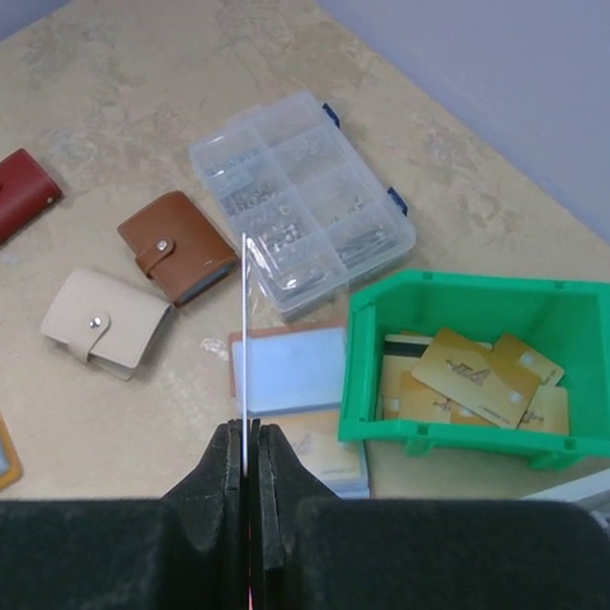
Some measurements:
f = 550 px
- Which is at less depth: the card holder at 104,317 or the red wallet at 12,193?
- The card holder is the nearer one.
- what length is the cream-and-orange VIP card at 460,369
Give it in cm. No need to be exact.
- 8 cm, roughly.
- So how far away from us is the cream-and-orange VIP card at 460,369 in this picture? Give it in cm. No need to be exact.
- I'd estimate 44 cm.
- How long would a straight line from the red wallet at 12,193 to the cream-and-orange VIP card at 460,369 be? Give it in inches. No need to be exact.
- Approximately 19 in.
